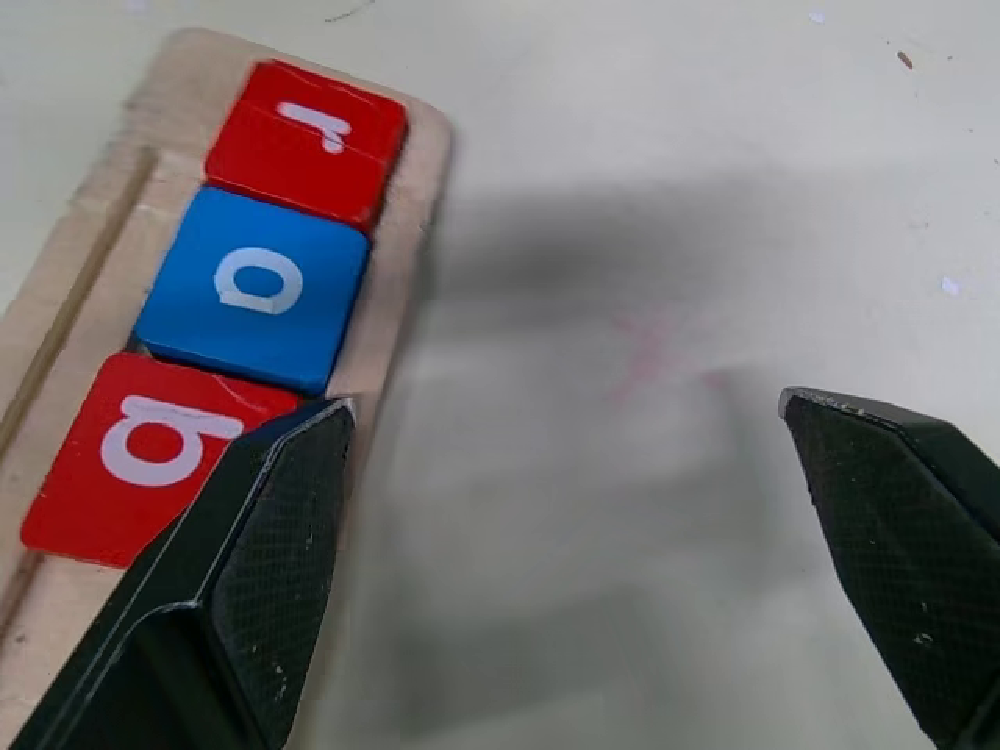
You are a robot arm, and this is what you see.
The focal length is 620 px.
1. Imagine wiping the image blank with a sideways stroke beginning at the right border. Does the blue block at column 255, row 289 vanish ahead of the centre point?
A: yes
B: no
B
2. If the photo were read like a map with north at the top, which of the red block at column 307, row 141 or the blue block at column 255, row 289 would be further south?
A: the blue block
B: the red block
A
